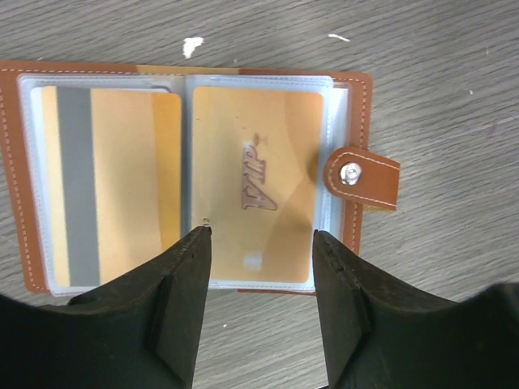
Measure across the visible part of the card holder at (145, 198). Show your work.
Actual span ≈ 16.9 cm
Opposite edges: (7, 178), (398, 174)
Span in pixels = √((398 − 7)² + (178 − 174)²) = 391 px
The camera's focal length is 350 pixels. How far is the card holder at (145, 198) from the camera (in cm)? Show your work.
Distance from the camera = focal length × actual span ÷ span in pixels = 350 × 16.9 ÷ 391 = 15.1 cm
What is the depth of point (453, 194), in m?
0.178
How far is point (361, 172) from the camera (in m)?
0.142
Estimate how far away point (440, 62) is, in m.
0.162
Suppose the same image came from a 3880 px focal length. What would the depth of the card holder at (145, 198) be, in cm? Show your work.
Distance from the camera = focal length × actual span ÷ span in pixels = 3880 × 16.9 ÷ 391 = 167.7 cm
